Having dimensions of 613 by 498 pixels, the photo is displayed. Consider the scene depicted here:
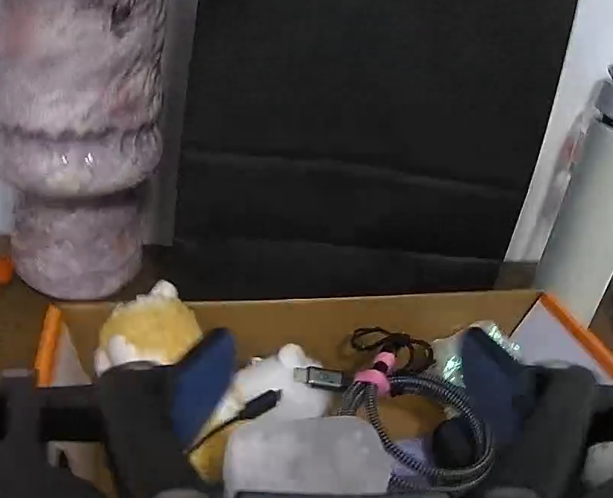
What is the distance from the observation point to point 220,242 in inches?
15.53

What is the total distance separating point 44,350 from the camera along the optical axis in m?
0.258

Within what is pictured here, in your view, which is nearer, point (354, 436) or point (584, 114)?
point (354, 436)

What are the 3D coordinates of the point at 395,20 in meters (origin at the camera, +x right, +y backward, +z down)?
(0.055, -0.333, -0.144)

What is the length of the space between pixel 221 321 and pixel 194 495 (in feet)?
0.837

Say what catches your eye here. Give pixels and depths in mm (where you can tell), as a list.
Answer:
- open cardboard box (294, 306): 327 mm
- braided cable (415, 396)
- black paper bag (376, 87): 353 mm
- thin black cable (247, 412)

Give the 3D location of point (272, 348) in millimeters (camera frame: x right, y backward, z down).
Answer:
(-21, -331, 59)

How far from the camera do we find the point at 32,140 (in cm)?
32.5

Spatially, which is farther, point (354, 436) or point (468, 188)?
point (468, 188)

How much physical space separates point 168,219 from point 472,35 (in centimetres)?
27.2

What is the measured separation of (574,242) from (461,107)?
14.5cm

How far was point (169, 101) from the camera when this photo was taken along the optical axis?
0.396m

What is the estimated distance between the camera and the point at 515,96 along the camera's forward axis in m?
0.358

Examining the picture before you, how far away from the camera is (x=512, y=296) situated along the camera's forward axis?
36.9 centimetres

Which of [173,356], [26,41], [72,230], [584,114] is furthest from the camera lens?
[584,114]

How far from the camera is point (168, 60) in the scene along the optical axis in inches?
15.39

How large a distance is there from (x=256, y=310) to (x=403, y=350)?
0.088 metres

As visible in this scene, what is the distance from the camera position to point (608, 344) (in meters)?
0.450
